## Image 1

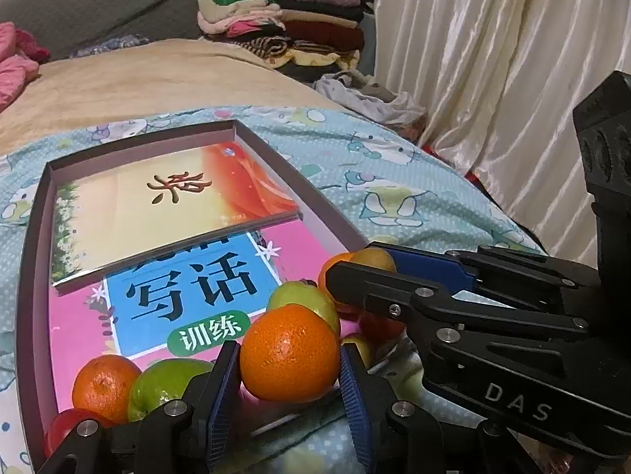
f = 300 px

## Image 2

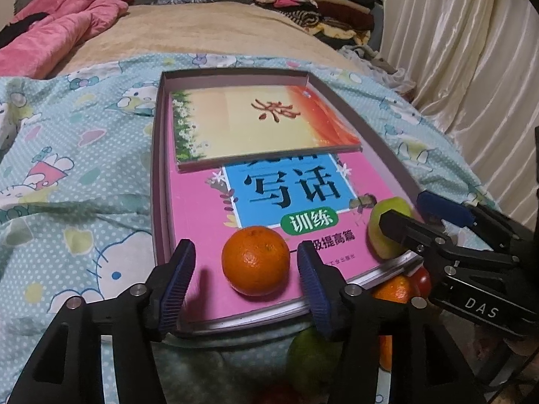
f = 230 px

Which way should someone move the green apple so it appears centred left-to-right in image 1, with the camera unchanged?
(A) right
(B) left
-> A
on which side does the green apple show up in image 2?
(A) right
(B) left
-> A
